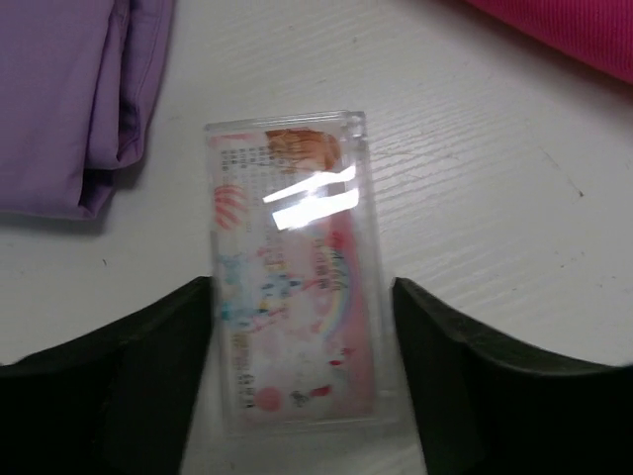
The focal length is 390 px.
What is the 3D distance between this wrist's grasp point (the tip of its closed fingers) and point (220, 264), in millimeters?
33

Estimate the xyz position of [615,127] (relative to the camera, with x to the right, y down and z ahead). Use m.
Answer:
(0.123, -0.048, 0.158)

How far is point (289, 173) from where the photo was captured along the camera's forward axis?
0.153 meters

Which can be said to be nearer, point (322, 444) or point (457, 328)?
point (457, 328)

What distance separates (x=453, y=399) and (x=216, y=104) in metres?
0.142

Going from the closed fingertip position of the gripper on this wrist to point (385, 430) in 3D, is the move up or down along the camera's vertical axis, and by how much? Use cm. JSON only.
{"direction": "down", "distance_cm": 5.4}

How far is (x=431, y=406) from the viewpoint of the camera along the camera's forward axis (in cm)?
10.2

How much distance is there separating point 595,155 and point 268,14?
0.494 feet

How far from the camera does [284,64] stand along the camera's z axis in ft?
0.540

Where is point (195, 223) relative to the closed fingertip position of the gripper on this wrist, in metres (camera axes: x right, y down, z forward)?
(-0.044, -0.024, 0.007)

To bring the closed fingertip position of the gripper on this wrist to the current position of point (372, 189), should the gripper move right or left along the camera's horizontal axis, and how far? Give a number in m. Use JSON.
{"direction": "right", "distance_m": 0.027}

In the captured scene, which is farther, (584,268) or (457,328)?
(584,268)

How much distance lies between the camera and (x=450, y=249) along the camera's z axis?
15.3cm

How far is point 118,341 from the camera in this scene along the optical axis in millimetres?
84

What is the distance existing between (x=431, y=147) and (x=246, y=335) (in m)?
0.105

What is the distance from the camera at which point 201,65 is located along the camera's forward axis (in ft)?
0.543

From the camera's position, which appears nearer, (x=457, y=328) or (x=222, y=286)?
(x=457, y=328)

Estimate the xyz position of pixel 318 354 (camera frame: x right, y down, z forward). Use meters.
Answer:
(0.000, 0.041, 0.143)

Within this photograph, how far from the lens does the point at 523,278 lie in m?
0.151

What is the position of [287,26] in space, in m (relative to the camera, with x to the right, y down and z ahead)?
(-0.014, -0.094, 0.167)

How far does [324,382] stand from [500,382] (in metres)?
0.088

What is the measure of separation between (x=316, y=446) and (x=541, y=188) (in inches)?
5.30

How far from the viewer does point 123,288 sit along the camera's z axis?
15.4 centimetres

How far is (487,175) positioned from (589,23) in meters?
0.062

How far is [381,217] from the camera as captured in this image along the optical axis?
0.155 m
